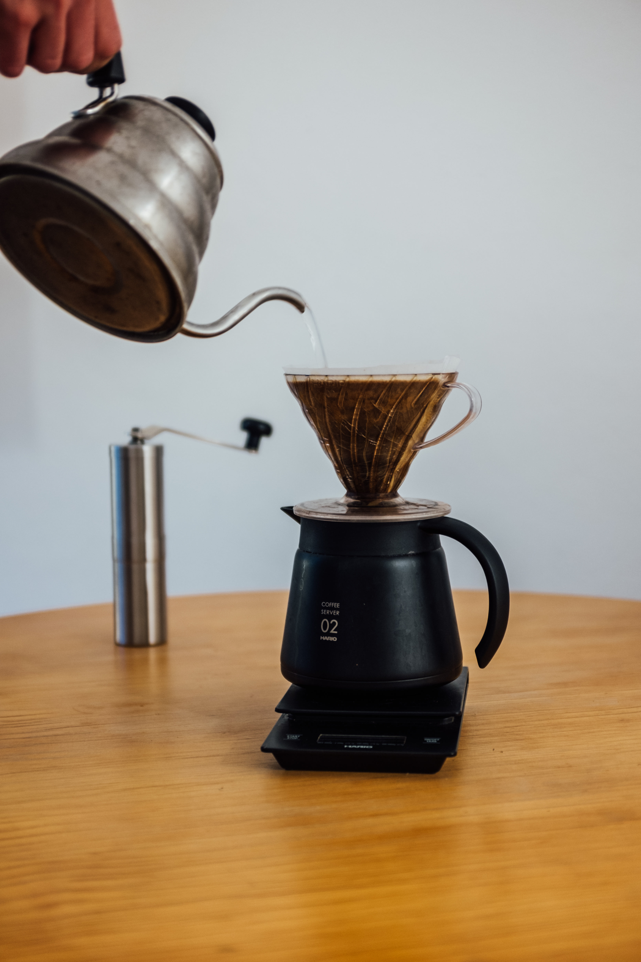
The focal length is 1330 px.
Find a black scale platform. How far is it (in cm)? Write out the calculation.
Position in the image: (368, 729)
Edge pixels: (264, 741), (460, 721)
Size in pixels = sqrt((460 - 264)**2 + (741 - 721)**2) = 197 px
Physical size ~ 12.5 cm
Distance from the camera = focal length * physical size / size in pixels = 1330 * 12.5 / 197 = 84.4 cm
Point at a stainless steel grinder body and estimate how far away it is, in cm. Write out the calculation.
Position in the image: (138, 545)
Edge pixels: (135, 443), (140, 645)
Size in pixels = sqrt((140 - 135)**2 + (645 - 443)**2) = 202 px
Physical size ~ 17.5 cm
Distance from the camera = focal length * physical size / size in pixels = 1330 * 17.5 / 202 = 115.2 cm
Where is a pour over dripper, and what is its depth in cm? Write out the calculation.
Position in the image: (378, 431)
Edge pixels: (347, 516), (401, 365)
Size in pixels = sqrt((401 - 347)**2 + (516 - 365)**2) = 160 px
Physical size ~ 10.7 cm
Distance from the camera = focal length * physical size / size in pixels = 1330 * 10.7 / 160 = 88.9 cm
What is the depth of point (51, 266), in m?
0.834
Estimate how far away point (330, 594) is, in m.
0.863
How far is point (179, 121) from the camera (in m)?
0.806
